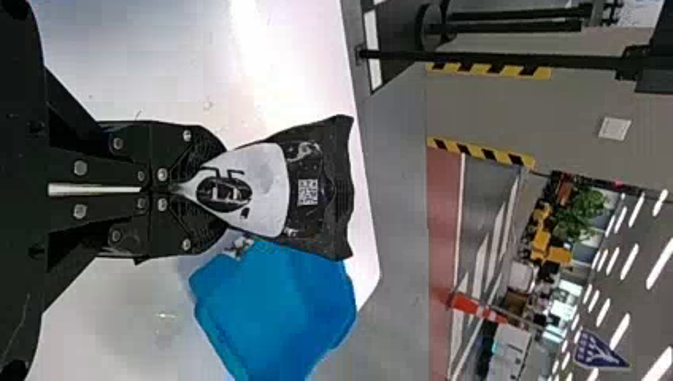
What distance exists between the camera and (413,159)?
2701mm

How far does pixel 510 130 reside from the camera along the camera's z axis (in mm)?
2310

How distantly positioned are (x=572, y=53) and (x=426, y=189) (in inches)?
57.23

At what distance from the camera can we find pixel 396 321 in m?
3.347

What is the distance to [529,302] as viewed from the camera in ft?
26.990

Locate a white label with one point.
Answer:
[307,191]

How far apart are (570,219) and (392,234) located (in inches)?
340.30

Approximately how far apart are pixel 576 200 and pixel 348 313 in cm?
1055.3

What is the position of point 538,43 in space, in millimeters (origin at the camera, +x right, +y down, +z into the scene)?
(1309, -945, 2207)

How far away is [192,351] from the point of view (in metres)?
0.460

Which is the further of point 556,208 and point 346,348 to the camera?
point 556,208

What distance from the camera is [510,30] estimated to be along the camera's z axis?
198.8 centimetres

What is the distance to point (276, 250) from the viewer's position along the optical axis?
1.776ft

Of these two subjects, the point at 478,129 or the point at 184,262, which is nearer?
the point at 184,262

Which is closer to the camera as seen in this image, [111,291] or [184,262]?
[111,291]

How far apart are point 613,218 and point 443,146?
857.9 centimetres

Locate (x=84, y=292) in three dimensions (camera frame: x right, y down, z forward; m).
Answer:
(-0.247, 0.102, 0.334)

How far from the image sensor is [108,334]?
14.28 inches
